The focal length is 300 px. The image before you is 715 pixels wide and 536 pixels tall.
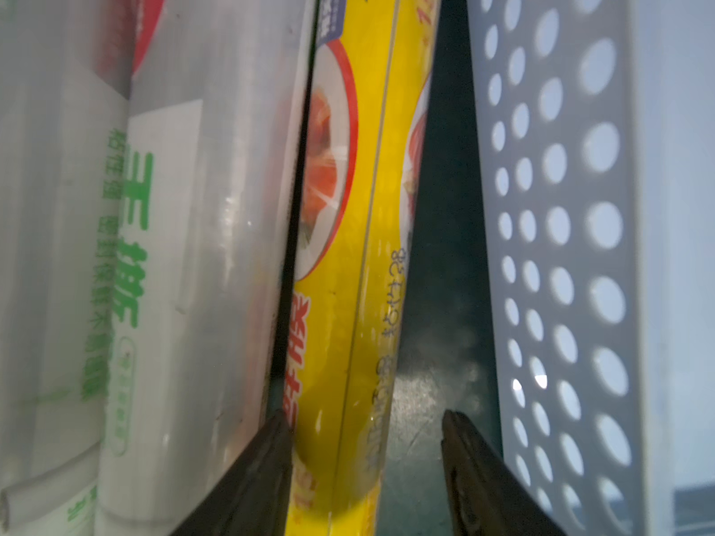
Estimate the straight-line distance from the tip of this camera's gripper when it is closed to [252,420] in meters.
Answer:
0.038

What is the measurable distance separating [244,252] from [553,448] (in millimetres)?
104

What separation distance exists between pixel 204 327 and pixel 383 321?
0.050 metres

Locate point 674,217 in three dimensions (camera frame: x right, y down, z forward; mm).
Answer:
(139, -21, 125)

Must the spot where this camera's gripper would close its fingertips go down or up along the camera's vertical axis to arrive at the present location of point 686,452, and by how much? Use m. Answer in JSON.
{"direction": "down", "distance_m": 0.034}

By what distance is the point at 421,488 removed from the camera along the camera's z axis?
0.140 m

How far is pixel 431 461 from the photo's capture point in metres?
0.139

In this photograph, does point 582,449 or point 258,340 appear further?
point 258,340

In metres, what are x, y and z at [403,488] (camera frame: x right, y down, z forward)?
(0.021, 0.094, 0.140)

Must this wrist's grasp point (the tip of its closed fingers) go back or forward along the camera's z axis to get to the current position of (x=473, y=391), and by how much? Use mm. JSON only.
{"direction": "forward", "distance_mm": 38}

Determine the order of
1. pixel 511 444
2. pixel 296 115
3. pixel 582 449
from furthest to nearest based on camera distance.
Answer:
pixel 511 444 → pixel 296 115 → pixel 582 449

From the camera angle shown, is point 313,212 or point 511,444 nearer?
point 313,212

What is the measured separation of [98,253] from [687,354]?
23.5 cm

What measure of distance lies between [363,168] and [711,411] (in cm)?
19.3

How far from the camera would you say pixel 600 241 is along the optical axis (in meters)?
0.059

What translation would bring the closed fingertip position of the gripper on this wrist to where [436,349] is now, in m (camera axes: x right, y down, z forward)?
(0.031, -0.014, 0.036)

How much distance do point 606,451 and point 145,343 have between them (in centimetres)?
11.2

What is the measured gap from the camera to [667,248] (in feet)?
0.415

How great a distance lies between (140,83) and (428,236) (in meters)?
0.104

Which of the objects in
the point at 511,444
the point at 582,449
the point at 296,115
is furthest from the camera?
the point at 511,444

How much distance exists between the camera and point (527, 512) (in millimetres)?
60

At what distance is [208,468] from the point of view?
0.091 metres

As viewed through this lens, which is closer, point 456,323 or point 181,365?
point 181,365

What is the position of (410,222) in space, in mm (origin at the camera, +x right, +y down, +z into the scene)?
(17, -14, 94)

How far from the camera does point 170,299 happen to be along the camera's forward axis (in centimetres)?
8.0

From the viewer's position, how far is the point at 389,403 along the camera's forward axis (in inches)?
3.94

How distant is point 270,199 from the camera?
89mm
